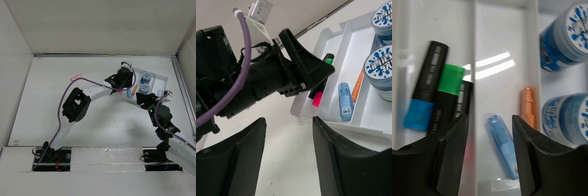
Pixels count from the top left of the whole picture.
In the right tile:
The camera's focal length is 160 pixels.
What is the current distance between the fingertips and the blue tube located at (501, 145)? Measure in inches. 2.5 inches
